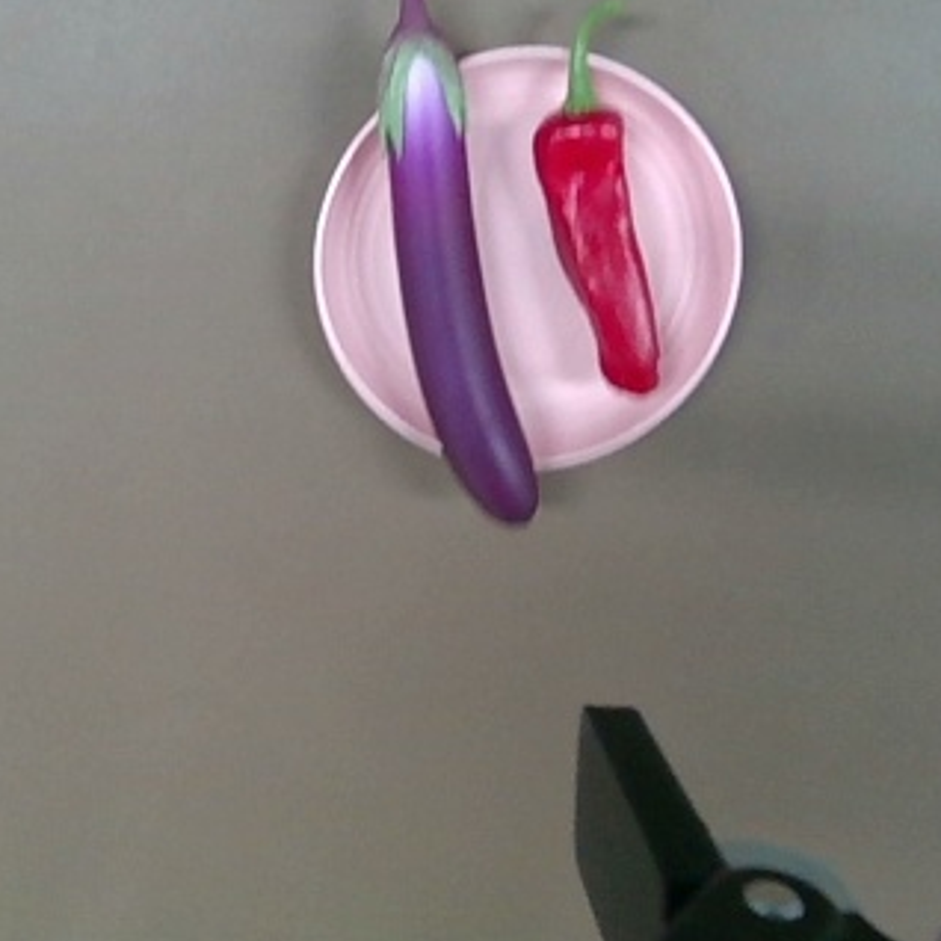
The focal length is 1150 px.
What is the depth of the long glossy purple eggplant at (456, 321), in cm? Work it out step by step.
Real span ≈ 22.6 cm
Edge pixels: (399, 18), (492, 512)
Span in pixels = √((492 - 399)² + (512 - 18)²) = 503 px
Distance from the camera = focal length × real span / span in pixels = 1150 × 22.6 / 503 = 51.7 cm
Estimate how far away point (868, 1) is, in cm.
52.7
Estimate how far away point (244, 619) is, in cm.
61.2
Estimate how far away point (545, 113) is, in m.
0.541
